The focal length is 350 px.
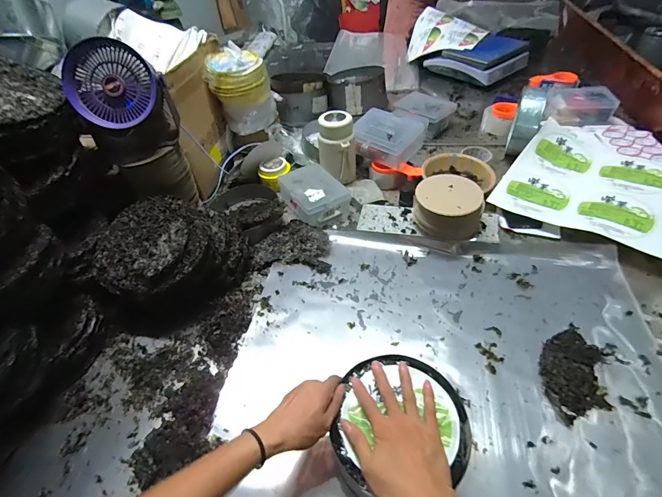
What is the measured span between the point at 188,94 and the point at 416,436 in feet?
3.089

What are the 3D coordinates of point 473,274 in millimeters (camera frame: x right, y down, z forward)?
(309, 56, 771)

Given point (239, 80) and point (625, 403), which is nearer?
point (625, 403)

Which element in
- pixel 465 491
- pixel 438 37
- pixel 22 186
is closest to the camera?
pixel 465 491

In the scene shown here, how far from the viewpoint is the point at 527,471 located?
50.6 centimetres

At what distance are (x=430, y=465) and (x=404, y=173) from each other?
0.728 meters

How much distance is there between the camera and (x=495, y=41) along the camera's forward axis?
148.3 cm

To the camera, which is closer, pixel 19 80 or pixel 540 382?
pixel 540 382

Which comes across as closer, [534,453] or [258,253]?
[534,453]

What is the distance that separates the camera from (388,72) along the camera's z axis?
183.8 centimetres

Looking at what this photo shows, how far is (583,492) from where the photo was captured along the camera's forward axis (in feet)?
1.590

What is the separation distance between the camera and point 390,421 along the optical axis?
0.447 m

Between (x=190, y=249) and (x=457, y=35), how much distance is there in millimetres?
1482

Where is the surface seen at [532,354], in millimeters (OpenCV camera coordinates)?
(357, 188, 628)

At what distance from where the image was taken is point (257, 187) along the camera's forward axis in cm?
107.5

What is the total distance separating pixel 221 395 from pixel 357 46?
6.212 ft

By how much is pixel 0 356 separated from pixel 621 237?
3.816 ft

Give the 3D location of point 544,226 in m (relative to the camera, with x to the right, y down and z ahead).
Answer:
(0.509, -0.053, 0.846)

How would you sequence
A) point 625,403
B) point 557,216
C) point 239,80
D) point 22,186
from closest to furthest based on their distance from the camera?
point 625,403, point 22,186, point 557,216, point 239,80

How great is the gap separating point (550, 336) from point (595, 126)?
0.849 metres

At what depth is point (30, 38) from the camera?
2.721 feet

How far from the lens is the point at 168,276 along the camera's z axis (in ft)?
2.168

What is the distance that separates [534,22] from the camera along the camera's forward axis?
185.2 centimetres
